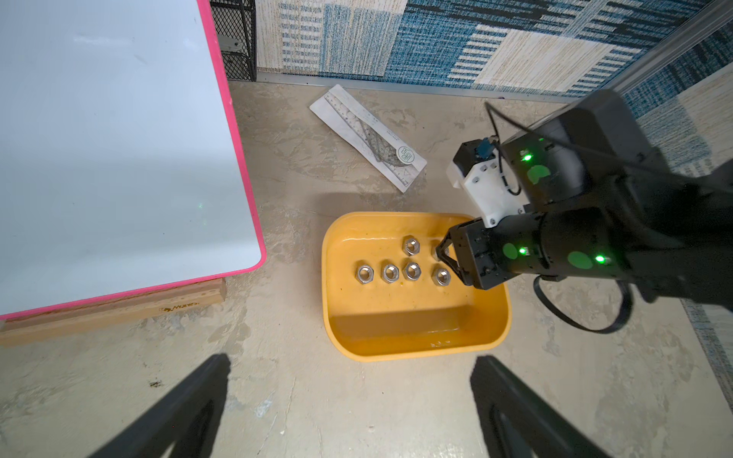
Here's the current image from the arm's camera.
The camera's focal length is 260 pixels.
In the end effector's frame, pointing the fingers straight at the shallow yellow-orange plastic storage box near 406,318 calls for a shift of 7 cm right and 19 cm down.
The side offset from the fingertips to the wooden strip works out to 28 cm left.
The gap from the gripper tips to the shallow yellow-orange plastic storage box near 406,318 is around 28 cm.
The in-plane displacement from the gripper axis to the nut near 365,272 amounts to 1 cm right and 14 cm down.
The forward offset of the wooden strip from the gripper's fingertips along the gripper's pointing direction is 11 cm.
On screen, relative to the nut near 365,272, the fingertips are lower.
